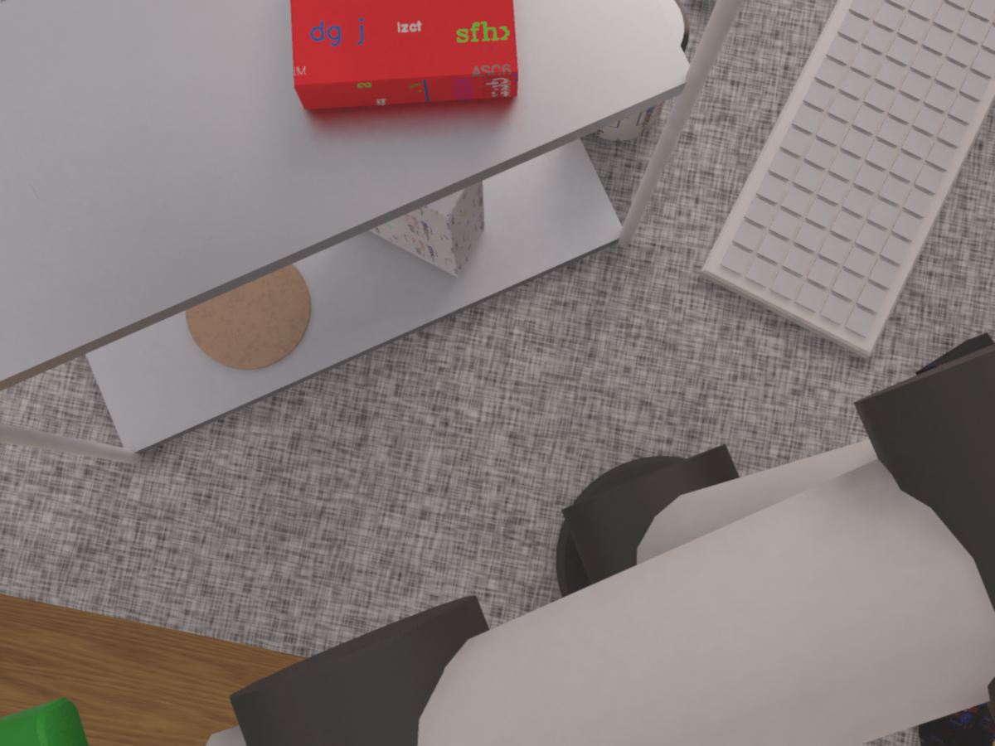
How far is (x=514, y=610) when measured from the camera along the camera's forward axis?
0.790 meters

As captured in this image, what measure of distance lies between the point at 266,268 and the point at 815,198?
1.454ft

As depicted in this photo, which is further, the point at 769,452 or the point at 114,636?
the point at 114,636

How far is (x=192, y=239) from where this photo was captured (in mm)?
513

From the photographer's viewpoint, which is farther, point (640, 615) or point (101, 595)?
point (101, 595)

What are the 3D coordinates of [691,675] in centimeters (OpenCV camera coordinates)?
(6.2, 9.7, 37.3)

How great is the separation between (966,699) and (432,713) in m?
0.182

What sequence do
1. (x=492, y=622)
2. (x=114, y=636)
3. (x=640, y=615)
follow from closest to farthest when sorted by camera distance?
(x=640, y=615)
(x=492, y=622)
(x=114, y=636)

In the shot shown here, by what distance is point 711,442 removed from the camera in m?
0.805

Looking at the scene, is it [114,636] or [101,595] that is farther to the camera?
[114,636]

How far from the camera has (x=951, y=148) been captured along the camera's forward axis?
0.814m

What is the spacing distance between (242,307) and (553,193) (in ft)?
0.752

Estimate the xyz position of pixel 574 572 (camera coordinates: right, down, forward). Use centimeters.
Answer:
(5.0, 13.0, 75.9)

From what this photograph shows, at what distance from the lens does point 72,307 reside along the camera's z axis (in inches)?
20.05

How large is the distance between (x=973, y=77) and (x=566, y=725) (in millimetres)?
623

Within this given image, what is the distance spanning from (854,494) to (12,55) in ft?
1.342

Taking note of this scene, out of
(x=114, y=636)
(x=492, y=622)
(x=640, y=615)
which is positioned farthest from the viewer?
(x=114, y=636)

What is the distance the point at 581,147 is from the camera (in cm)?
81.6

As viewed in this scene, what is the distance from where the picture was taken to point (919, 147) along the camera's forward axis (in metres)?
0.814

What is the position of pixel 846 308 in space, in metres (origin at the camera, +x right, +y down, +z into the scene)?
(0.240, -0.044, 0.799)

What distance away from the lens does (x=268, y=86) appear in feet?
1.713

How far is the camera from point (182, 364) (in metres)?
0.797

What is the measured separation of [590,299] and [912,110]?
262mm
